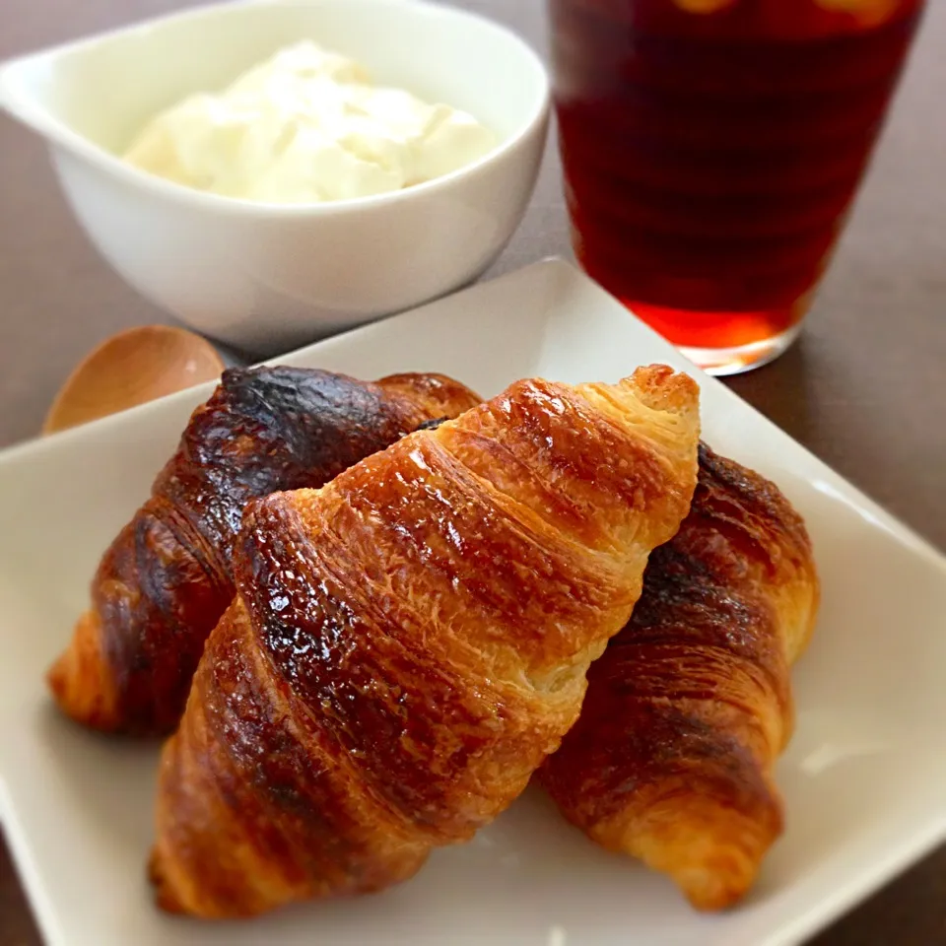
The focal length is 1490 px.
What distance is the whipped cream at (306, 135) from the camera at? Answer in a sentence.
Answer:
As far as I can tell, the whipped cream at (306, 135) is 30.5 centimetres from the camera.
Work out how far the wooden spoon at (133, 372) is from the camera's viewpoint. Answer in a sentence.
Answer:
In camera coordinates, the wooden spoon at (133, 372) has a depth of 31.6 centimetres.
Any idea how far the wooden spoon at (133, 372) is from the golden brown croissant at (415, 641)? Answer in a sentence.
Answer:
From the wooden spoon at (133, 372) to the golden brown croissant at (415, 641) it is 12.8 centimetres.
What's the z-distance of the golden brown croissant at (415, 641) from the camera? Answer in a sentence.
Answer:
From where the picture was taken, the golden brown croissant at (415, 641) is about 21.4 centimetres away.
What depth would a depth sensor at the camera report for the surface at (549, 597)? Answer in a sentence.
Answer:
Relative to the camera, the surface at (549, 597) sits at a depth of 21.8 centimetres.
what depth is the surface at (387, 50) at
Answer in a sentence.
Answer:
From the viewpoint of this photo, the surface at (387, 50) is 35.7 centimetres away.
